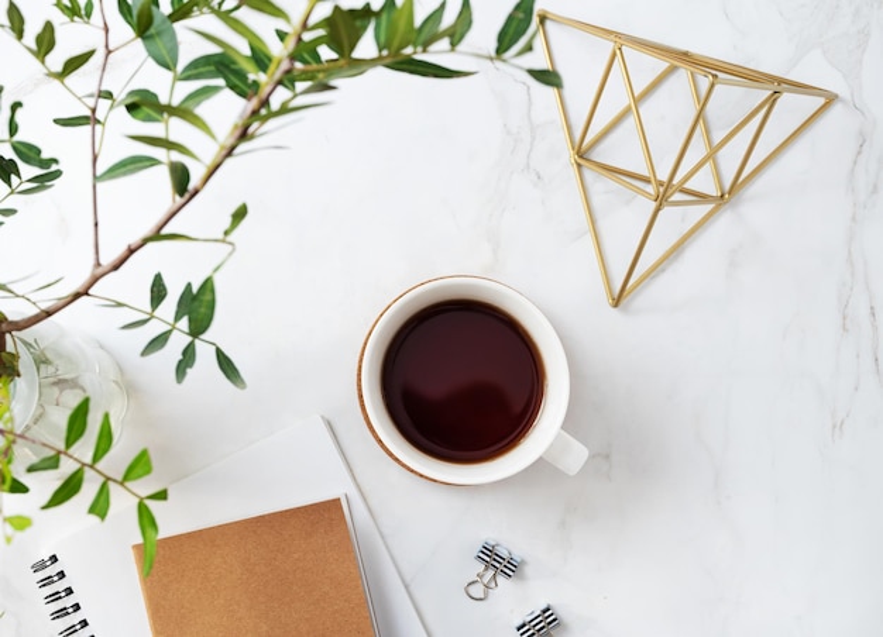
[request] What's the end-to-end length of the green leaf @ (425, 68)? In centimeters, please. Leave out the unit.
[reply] 3.0
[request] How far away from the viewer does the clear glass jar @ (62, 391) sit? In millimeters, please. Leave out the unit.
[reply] 548
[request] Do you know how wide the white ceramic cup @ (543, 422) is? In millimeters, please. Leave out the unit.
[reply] 91
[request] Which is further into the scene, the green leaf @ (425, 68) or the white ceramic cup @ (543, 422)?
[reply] white ceramic cup
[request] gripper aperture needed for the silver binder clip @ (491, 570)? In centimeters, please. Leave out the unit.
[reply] 1.9
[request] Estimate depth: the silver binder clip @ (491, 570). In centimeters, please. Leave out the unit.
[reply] 61.0
